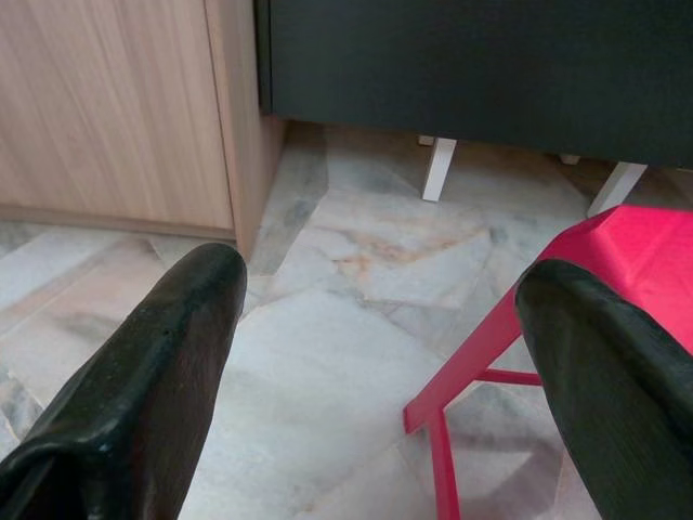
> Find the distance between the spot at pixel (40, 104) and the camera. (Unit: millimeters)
608 mm
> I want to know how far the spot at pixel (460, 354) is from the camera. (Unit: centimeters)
49.3 cm
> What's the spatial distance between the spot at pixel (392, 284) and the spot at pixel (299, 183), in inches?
14.0 in
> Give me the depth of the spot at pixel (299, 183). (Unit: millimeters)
1033 mm
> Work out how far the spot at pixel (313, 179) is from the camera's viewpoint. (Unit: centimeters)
104.9 cm
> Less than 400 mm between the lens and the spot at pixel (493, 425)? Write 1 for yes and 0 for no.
0
